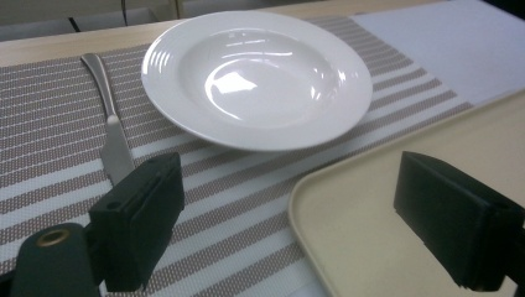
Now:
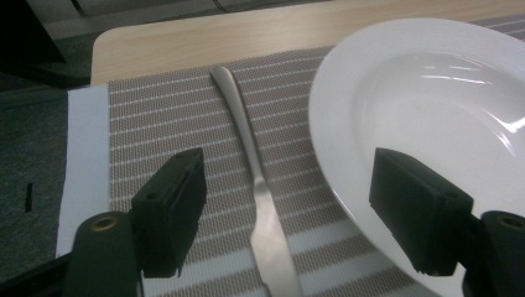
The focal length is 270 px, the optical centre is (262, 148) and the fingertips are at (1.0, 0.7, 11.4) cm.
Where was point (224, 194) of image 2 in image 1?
[84, 130]
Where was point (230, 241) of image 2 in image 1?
[85, 156]
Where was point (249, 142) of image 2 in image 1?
[108, 97]
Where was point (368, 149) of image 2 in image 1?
[197, 95]
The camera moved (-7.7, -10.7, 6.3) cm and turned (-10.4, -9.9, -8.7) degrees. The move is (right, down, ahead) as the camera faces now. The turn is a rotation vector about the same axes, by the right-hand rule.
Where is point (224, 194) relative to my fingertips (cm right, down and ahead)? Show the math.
Same point in image 1: (84, 130)
Lens distortion: small
With the camera's turn undone = (84, 130) rotated by (10.4, 9.9, 8.7) degrees = (148, 61)
Shift in y = 61 − 194 = -133 px
Pixels from centre = 61 − 148 = -87 px
Depth = (focal length × move down − pixels from centre × move ahead) ÷ shift = (270 × (-10.7) − (-87) × 6.3) ÷ (-133) = (-2889 − (-548.1)) ÷ (-133) = -2340.9 ÷ (-133) = 17.6 cm
Right of the camera = (x − centre x) × depth ÷ focal length = (224 − 262) × 17.6 ÷ 270 = -2.5 cm
Down from the camera = (y − centre y) × depth ÷ focal length = (194 − 148) × 17.6 ÷ 270 = 3.0 cm
From the fingertips = (right, down, depth) − fingertips = (-2.5, 3.0, 17.6) − (1.0, 0.7, 11.4) = (-3.5, 2.3, 6.2) cm
Between the fingers? no
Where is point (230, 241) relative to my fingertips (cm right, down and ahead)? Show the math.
Same point in image 1: (85, 156)
Lens distortion: small
With the camera's turn undone = (85, 156) rotated by (10.4, 9.9, 8.7) degrees = (147, 86)
Shift in y = 86 − 241 = -155 px
Pixels from centre = 86 − 148 = -62 px
Depth = (focal length × move down − pixels from centre × move ahead) ÷ shift = (270 × (-10.7) − (-62) × 6.3) ÷ (-155) = (-2889 − (-390.6)) ÷ (-155) = -2498.4 ÷ (-155) = 16.1 cm
Right of the camera = (x − centre x) × depth ÷ focal length = (230 − 262) × 16.1 ÷ 270 = -1.9 cm
Down from the camera = (y − centre y) × depth ÷ focal length = (241 − 148) × 16.1 ÷ 270 = 5.5 cm
From the fingertips = (right, down, depth) − fingertips = (-1.9, 5.5, 16.1) − (1.0, 0.7, 11.4) = (-2.9, 4.8, 4.7) cm
Between the fingers? no
